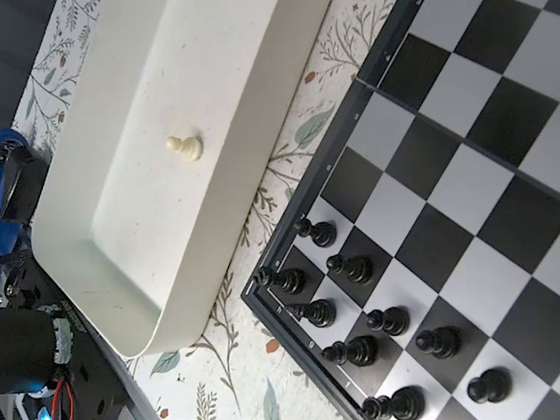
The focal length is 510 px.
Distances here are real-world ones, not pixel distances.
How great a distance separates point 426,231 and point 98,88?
30.3cm

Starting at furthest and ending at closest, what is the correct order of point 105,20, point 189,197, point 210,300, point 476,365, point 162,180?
point 105,20
point 162,180
point 189,197
point 210,300
point 476,365

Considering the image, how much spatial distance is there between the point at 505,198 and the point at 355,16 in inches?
5.87

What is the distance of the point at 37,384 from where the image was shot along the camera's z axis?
0.405m

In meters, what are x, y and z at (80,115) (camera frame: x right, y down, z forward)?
(-0.148, -0.065, 0.421)

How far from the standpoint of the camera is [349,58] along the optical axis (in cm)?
29.3

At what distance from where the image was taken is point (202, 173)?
357mm

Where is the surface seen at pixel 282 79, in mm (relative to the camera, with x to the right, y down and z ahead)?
(3, -68, 301)

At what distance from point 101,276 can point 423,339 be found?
0.290m

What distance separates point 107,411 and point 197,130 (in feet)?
0.645

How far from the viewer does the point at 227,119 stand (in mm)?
350

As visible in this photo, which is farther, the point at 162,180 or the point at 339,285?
the point at 162,180

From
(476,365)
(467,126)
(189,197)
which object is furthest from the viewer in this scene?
(189,197)

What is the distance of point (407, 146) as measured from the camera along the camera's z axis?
229mm

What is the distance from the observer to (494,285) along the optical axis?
0.187m

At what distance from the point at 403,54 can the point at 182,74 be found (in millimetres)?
200

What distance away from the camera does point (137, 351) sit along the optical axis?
1.027 ft

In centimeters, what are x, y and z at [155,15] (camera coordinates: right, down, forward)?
(-9.2, -13.8, 42.8)

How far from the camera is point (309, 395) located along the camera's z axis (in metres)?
0.263

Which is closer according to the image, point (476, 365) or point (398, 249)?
point (476, 365)

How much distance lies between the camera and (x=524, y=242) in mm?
183

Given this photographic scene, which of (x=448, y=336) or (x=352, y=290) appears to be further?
(x=352, y=290)

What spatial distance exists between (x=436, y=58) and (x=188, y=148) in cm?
18.4
